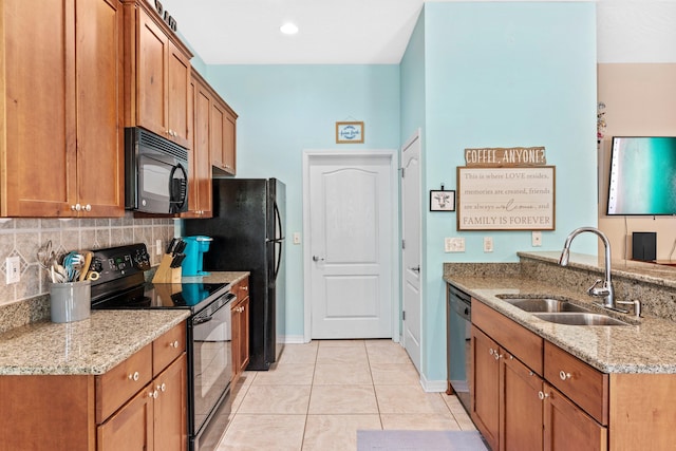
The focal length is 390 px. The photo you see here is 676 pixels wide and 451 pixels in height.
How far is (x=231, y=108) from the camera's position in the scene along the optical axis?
4066 millimetres

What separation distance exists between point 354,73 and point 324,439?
3376 millimetres

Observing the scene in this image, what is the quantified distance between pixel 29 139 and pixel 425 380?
2841mm

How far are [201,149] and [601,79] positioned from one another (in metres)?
3.68

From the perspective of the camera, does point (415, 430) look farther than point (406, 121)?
No

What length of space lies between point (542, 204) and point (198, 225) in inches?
108

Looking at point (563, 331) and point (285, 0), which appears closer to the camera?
point (563, 331)

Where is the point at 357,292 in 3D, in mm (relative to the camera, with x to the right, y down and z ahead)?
(212, 721, 4270)

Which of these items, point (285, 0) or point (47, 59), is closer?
point (47, 59)

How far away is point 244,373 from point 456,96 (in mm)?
2835

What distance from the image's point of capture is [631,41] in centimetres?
335

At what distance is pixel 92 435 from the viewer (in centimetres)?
122

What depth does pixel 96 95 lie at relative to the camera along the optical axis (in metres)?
1.67

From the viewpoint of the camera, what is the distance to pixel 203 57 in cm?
394

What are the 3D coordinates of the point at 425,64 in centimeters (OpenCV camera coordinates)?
(66, -121, 298)

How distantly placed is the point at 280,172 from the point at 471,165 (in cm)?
198

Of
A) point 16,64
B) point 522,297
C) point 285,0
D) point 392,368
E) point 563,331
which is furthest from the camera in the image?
point 392,368

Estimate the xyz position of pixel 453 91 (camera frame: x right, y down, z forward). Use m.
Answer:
(0.87, -1.01, 2.97)

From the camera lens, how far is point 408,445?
2.29 meters

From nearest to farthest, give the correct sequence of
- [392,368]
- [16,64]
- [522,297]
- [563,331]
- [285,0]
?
[16,64] < [563,331] < [522,297] < [285,0] < [392,368]

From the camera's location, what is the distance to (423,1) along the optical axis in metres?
2.93

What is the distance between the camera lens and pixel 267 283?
3348 mm

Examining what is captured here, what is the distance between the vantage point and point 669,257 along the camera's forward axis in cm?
362
